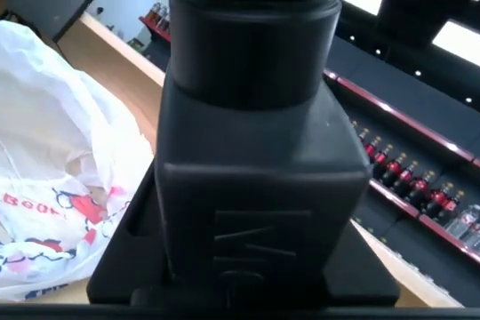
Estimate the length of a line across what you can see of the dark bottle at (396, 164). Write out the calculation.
True span: about 22.7 cm
Edges: (382, 183), (405, 154)
Span in pixels = sqrt((405 - 382)^2 + (183 - 154)^2) = 37 px
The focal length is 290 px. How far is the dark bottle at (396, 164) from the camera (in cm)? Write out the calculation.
Distance from the camera = focal length * true span / span in pixels = 290 * 22.7 / 37 = 177.9 cm
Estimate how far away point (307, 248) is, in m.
0.06
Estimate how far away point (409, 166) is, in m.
1.73
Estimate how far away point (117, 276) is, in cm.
7.1
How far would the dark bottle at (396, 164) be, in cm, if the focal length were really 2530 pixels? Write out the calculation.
Distance from the camera = focal length * true span / span in pixels = 2530 * 22.7 / 37 = 1552.2 cm
